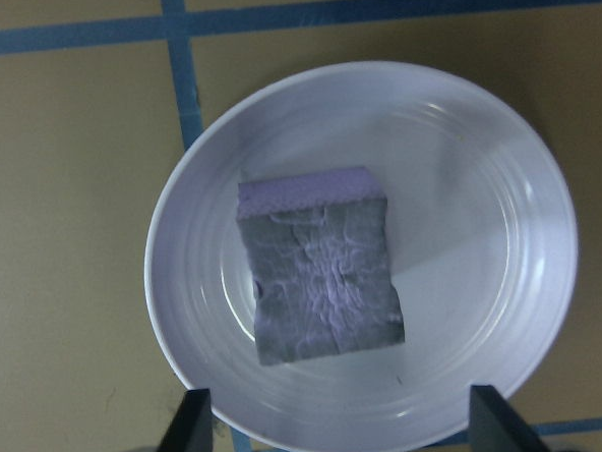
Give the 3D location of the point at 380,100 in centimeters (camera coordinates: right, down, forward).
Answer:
(3.5, -5.5, 20.6)

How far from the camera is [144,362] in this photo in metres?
0.256

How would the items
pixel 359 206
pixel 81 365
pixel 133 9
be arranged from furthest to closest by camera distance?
pixel 81 365
pixel 133 9
pixel 359 206

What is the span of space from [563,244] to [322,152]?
0.120 m

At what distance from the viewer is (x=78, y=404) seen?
0.263 metres

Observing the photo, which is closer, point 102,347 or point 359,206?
point 359,206

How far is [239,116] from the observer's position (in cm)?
19.2

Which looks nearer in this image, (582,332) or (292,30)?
(292,30)

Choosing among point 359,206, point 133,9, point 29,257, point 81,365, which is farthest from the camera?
point 81,365

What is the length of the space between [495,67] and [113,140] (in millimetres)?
178

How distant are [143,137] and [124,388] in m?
0.140

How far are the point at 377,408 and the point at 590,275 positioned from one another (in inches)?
5.30

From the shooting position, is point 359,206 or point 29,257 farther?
point 29,257

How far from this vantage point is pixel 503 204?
8.88 inches

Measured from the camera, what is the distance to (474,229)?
0.765 feet

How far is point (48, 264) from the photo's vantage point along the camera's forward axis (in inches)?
9.28

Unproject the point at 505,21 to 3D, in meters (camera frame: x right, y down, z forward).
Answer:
(0.091, -0.090, 0.207)

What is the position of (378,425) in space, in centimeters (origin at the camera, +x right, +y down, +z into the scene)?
(4.3, 10.9, 25.6)

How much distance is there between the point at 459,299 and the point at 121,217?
0.176 metres

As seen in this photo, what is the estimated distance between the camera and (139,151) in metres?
0.220

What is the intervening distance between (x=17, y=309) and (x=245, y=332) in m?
0.118

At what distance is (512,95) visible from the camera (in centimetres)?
21.7

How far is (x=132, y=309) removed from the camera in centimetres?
24.5
